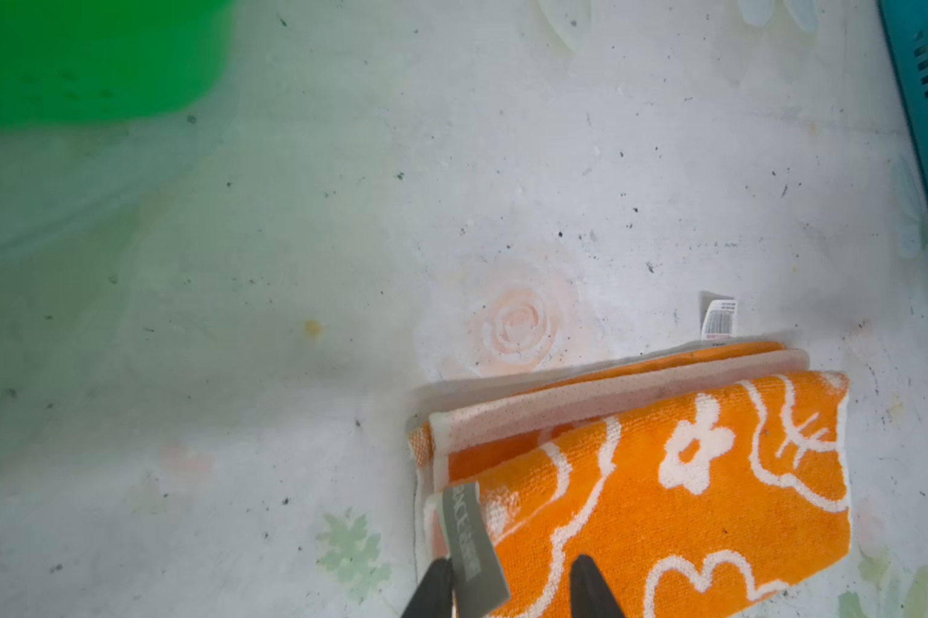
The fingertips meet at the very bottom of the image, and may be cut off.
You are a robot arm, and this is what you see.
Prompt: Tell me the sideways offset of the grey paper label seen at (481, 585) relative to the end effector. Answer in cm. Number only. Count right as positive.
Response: -0.6

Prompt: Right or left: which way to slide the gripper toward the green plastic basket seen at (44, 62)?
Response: left

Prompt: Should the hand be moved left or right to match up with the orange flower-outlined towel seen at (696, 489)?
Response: right

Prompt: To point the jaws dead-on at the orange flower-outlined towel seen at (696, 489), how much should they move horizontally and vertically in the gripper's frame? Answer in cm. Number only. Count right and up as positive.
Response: (9.6, -6.6)

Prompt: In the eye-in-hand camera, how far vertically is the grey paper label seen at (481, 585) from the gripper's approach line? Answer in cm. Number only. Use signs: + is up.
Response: 0.8

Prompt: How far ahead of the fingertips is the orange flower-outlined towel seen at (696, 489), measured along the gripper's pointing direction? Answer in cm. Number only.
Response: 9.6

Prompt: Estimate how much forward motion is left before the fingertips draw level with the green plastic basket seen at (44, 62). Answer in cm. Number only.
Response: 8.9

